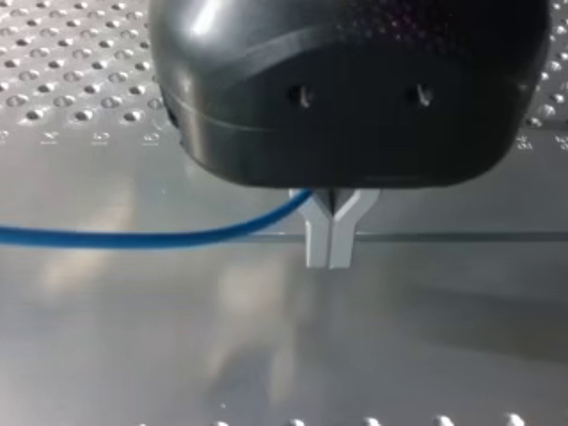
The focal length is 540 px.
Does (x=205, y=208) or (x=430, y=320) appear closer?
(x=430, y=320)

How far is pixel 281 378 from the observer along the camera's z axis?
152mm

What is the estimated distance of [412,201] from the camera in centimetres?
20.7

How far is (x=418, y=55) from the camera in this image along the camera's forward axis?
3.05 inches

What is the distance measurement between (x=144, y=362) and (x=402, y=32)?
118 millimetres

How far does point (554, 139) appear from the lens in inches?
9.48

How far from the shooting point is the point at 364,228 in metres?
0.196

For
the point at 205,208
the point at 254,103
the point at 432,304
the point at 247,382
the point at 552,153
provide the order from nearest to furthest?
the point at 254,103 < the point at 247,382 < the point at 432,304 < the point at 205,208 < the point at 552,153

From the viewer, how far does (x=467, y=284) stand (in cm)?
18.0

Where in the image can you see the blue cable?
(84, 238)

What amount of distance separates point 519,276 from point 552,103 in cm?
11.6

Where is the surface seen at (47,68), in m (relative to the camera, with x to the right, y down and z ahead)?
(-0.111, -0.067, 0.256)

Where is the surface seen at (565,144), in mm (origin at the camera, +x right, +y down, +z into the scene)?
(124, -30, 238)

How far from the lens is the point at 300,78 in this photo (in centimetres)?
8.0

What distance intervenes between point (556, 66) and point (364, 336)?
206mm

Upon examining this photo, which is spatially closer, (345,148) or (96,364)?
(345,148)

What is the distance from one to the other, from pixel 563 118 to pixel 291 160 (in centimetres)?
20.9

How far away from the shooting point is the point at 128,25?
288mm
